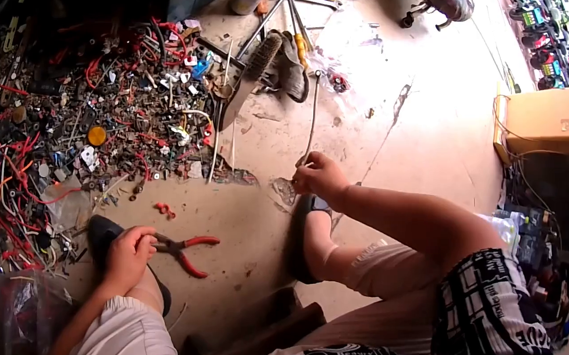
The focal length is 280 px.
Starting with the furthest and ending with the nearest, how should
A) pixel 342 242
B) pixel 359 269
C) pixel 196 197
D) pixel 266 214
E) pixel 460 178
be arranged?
1. pixel 460 178
2. pixel 342 242
3. pixel 266 214
4. pixel 196 197
5. pixel 359 269

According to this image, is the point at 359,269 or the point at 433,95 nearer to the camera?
the point at 359,269

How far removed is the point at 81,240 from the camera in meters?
0.437

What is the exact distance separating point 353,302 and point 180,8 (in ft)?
2.810

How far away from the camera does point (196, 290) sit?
1.789 ft

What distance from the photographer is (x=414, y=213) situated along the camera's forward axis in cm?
32.3

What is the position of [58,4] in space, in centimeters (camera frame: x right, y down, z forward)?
(-46.3, -37.5, 33.9)

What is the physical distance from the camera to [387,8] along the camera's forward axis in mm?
775

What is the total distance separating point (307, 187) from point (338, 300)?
1.342ft

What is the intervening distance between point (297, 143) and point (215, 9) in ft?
1.225

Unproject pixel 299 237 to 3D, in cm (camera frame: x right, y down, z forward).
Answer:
(3.5, 13.9, 63.3)

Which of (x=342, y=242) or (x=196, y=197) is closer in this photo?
(x=196, y=197)

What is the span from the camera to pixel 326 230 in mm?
591

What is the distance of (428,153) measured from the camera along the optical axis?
86.8 cm

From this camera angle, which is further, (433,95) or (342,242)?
(433,95)

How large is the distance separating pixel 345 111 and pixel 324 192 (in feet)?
1.011

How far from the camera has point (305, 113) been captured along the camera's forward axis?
2.099 ft

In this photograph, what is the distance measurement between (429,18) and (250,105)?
3.011 feet

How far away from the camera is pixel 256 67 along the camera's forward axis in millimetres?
539

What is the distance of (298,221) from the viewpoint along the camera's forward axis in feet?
2.071

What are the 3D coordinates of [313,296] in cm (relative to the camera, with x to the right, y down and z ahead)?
(8.2, 31.4, 68.1)

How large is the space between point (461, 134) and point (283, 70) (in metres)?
0.850

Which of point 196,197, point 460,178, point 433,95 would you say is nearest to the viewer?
point 196,197
